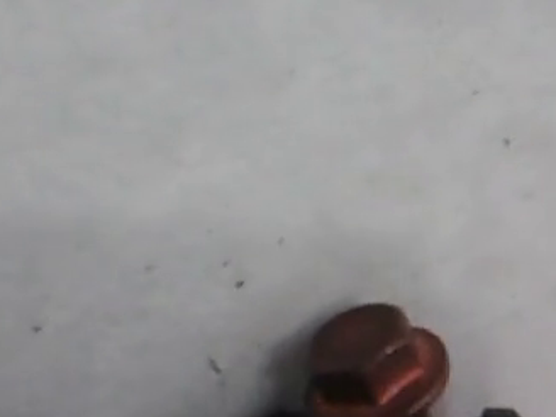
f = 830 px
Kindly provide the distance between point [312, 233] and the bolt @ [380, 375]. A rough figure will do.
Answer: Taking depth into account, point [312, 233] and the bolt @ [380, 375] are 2 cm apart.
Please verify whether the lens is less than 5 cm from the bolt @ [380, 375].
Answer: nope
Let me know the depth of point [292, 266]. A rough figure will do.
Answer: Point [292, 266] appears at a camera distance of 10 cm.
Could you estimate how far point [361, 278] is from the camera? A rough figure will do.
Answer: Point [361, 278] lies at roughly 10 cm from the camera.
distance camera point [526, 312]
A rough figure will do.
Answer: The distance between the lens and point [526, 312] is 11 cm.
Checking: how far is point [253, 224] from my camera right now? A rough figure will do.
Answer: Point [253, 224] is at a depth of 10 cm.
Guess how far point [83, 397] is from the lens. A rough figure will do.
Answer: The estimated depth of point [83, 397] from the camera is 10 cm.
